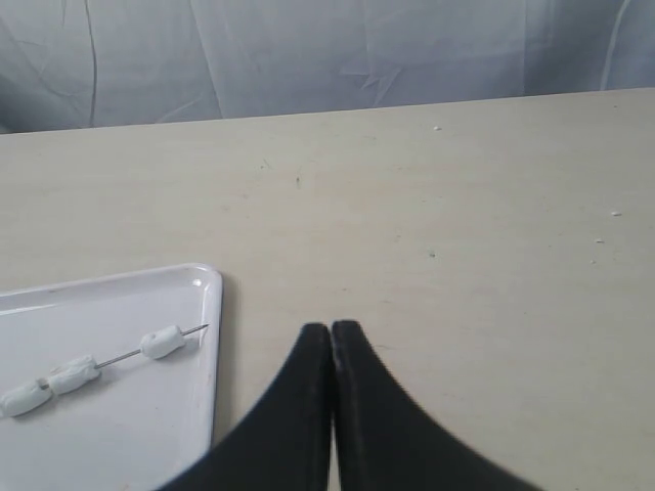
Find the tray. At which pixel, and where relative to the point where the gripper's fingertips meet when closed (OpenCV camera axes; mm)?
(209, 337), offset (-86, 48, 246)

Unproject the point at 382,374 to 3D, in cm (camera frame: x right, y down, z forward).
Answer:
(1.0, 2.7, 9.1)

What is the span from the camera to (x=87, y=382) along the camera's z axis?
1.132 ft

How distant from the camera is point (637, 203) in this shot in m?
0.46

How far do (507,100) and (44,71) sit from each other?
2.463ft

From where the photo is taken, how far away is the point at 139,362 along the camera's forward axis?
354mm

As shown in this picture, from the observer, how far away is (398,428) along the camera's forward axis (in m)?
0.07

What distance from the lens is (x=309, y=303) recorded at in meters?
0.39

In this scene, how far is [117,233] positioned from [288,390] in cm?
45.4

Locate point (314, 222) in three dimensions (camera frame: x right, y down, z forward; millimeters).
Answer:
(-10, -2, 478)

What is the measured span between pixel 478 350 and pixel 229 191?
31.5 centimetres

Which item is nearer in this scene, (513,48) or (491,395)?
(491,395)

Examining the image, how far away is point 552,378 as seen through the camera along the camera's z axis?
31.2 centimetres

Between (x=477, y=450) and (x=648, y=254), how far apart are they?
229mm

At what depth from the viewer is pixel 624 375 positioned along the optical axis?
0.31m

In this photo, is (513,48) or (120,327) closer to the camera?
(120,327)

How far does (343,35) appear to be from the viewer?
2.527ft

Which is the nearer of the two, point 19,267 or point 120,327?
point 120,327
